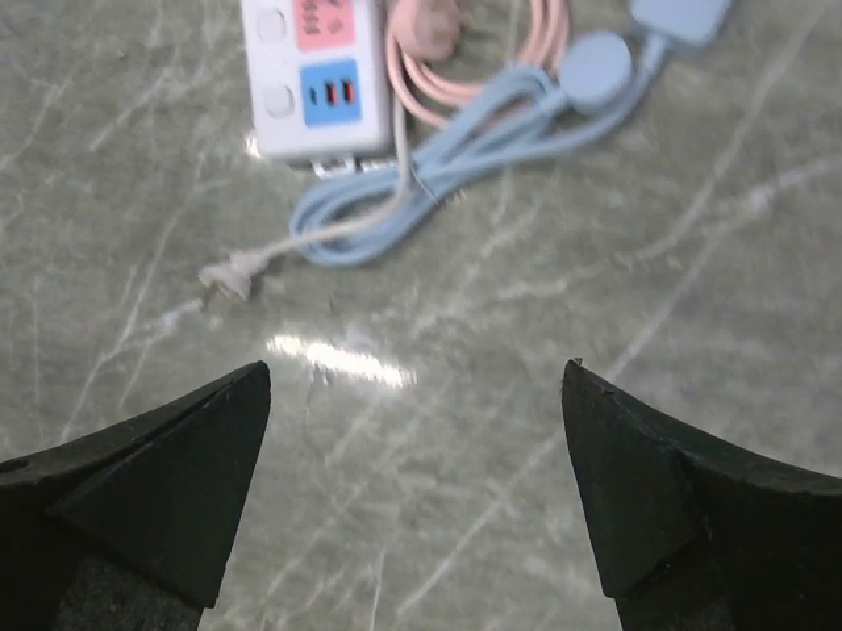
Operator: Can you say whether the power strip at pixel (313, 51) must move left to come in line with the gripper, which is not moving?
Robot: No.
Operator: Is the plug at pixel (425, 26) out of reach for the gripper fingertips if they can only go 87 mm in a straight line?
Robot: Yes.
